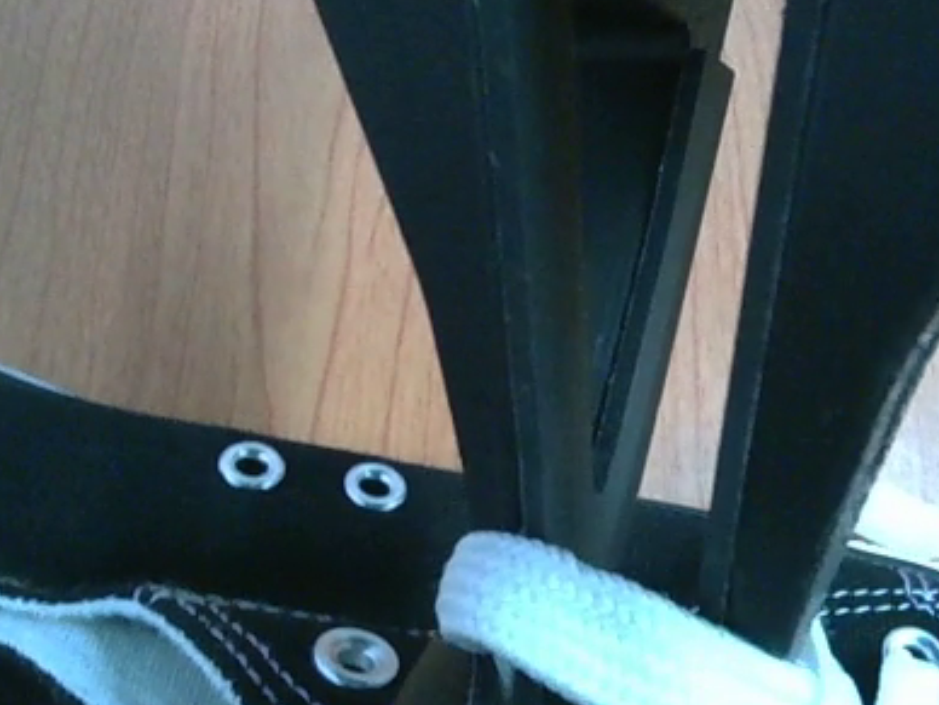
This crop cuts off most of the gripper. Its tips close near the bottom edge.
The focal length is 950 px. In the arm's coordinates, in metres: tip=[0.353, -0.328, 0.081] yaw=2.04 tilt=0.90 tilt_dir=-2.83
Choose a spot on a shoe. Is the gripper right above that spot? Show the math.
Shoe: at (54, 488)
Spot straight below the gripper: (508, 685)
Error right in the image ≈ -0.055 m
Error up in the image ≈ 0.026 m
Image right, in the arm's axes = (cos(yaw), sin(yaw)) = (cos(2.04), sin(2.04)) = (-0.452, 0.892)
Image up, in the arm's axes = (-sin(yaw), cos(yaw)) = (-0.892, -0.452)
Move = error right × image right + error up × image up = -0.055 × (-0.452, 0.892) + 0.026 × (-0.892, -0.452) = (0.002, -0.061) m
Goal = tip + move = (0.353, -0.328) + (0.002, -0.061) = (0.355, -0.389) m
Length of the move = √(0.002² + (-0.061)²) = 0.061 m
Lined up (within 0.02 m)? 0.061 ≥ 0.02, so no
